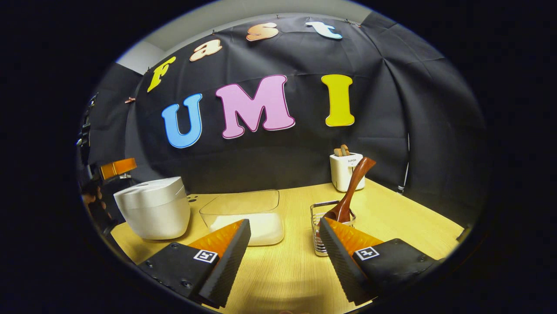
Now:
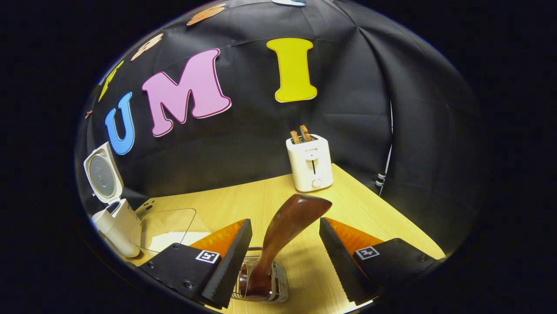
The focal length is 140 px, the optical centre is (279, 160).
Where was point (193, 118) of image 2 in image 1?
[263, 129]
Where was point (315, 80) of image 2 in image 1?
[353, 110]
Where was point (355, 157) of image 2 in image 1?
[381, 171]
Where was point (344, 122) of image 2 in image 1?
[373, 143]
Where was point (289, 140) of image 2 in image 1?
[332, 155]
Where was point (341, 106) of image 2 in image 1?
[371, 130]
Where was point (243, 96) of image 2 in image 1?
[302, 118]
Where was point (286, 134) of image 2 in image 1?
[330, 151]
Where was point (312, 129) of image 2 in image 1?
[350, 148]
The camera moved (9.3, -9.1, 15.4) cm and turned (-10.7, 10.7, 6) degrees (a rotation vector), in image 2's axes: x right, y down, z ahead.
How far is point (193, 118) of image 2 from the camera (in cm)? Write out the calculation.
Match in image 1: (263, 129)
Lens distortion: too large to triangulate
Depth ≈ 41.0 cm
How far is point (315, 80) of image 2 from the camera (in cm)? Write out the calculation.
Match in image 1: (353, 110)
Lens distortion: too large to triangulate
Depth ≈ 41.3 cm
